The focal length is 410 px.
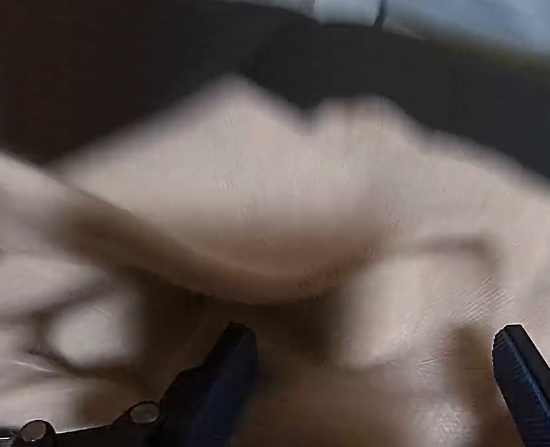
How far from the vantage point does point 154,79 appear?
0.313 metres

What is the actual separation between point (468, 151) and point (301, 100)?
116mm

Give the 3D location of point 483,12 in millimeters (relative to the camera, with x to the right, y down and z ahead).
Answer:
(275, -300, 469)

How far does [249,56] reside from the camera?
314 mm

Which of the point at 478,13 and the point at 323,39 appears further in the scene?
the point at 478,13

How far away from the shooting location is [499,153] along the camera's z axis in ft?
0.744

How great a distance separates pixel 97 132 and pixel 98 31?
18.6 cm

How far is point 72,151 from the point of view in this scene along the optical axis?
277 mm

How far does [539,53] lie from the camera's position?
1.410 ft

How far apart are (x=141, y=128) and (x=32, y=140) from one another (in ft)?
0.358

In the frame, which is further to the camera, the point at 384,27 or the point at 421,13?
the point at 421,13

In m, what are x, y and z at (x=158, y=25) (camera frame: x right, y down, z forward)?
(-0.127, -0.194, 0.373)

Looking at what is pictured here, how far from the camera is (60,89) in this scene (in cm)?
33.3

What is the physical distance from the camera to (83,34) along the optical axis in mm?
395

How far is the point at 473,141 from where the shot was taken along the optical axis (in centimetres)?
23.5

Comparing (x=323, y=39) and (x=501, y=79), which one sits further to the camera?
(x=323, y=39)

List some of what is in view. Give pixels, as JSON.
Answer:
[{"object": "sweater", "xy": [374, 218]}]

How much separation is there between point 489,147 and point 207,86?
20.4cm
